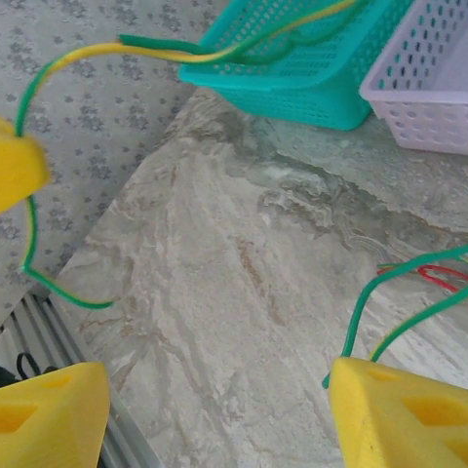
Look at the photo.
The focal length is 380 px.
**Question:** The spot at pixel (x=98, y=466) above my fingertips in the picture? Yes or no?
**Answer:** no

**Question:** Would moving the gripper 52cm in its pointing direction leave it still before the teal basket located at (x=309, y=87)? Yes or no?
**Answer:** no

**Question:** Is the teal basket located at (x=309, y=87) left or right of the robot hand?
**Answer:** right

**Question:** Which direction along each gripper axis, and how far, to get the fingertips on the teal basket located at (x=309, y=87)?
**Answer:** right by 8.0cm, up by 4.8cm, forward by 27.5cm

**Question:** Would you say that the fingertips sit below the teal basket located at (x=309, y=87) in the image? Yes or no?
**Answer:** yes

